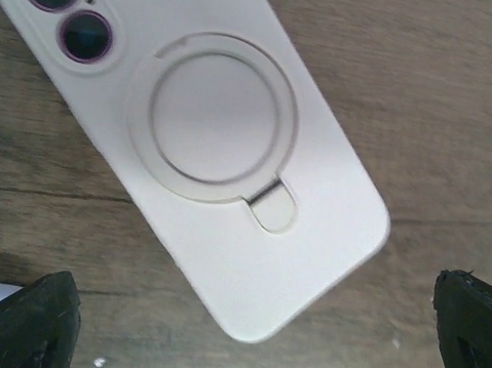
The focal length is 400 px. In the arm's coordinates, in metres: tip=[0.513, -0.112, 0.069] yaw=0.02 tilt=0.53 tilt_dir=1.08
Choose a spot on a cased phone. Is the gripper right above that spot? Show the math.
Cased phone: pixel (136, 0)
Where the gripper would land: (220, 255)
Error right in the picture ≈ -0.027 m
Error up in the picture ≈ 0.084 m
Picture right, in the arm's axes = (cos(yaw), sin(yaw)) = (cos(0.02), sin(0.02)) = (1.000, 0.020)
Picture up, in the arm's axes = (-sin(yaw), cos(yaw)) = (-0.020, 1.000)
Move = error right · picture right + error up · picture up = -0.027 · (1.000, 0.020) + 0.084 · (-0.020, 1.000) = (-0.029, 0.083) m
New position = tip + move = (0.513, -0.112) + (-0.029, 0.083) = (0.484, -0.029) m
Distance to move = √((-0.029)² + 0.083²) = 0.088 m
Lined up (within 0.02 m)? 0.088 ≥ 0.02, so no
